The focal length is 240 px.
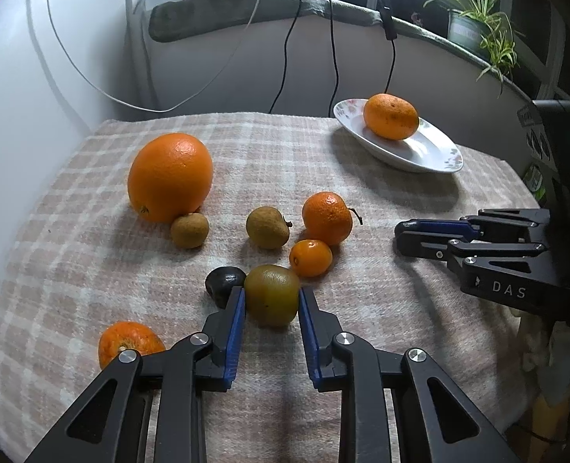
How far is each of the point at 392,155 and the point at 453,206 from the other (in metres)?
0.098

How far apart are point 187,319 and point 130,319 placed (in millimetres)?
39

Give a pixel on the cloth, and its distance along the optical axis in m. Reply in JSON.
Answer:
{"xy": [82, 253], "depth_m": 0.141}

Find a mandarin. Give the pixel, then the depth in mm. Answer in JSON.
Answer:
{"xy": [129, 341], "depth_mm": 87}

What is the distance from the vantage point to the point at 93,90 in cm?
23.8

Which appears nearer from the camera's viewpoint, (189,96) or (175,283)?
(175,283)

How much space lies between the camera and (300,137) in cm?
26.9

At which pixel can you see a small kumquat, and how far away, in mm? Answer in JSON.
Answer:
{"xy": [311, 258], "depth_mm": 141}

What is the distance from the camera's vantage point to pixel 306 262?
141 mm

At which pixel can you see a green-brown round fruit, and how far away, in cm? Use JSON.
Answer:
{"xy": [272, 289], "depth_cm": 11.3}

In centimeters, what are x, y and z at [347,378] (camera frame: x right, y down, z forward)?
(2.0, 4.6, 6.4)

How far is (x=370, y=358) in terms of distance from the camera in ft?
0.221

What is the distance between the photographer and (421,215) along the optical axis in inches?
8.00

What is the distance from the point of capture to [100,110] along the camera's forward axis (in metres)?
0.274

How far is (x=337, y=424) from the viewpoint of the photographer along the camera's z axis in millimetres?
93

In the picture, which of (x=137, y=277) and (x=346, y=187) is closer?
(x=137, y=277)

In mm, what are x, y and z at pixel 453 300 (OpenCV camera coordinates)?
(128, 52, 143)

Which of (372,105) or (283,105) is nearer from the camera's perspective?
(372,105)

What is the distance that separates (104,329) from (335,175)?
23.1 centimetres

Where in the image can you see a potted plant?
(484,31)

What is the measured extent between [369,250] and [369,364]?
11.6cm

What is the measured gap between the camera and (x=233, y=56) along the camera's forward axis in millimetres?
348
